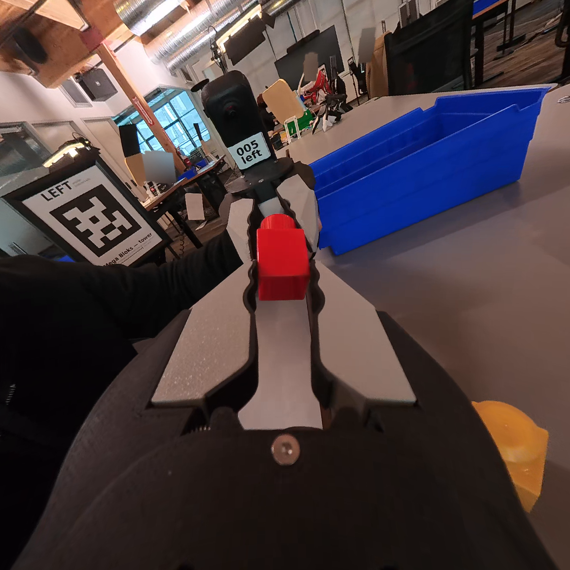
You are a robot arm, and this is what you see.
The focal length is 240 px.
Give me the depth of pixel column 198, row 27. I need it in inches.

165.8

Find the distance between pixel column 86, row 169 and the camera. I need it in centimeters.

66.1

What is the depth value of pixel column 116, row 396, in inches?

2.5

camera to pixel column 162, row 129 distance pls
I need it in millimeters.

4264

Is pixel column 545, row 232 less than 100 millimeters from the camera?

no

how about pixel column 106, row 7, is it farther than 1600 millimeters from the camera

yes

